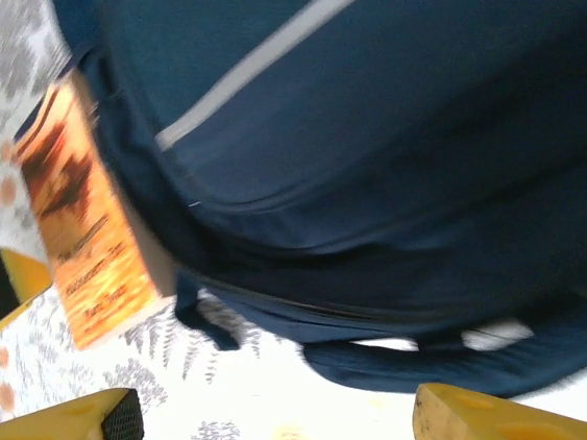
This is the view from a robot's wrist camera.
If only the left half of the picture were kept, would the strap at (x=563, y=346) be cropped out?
yes
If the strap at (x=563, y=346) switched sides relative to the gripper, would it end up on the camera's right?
no
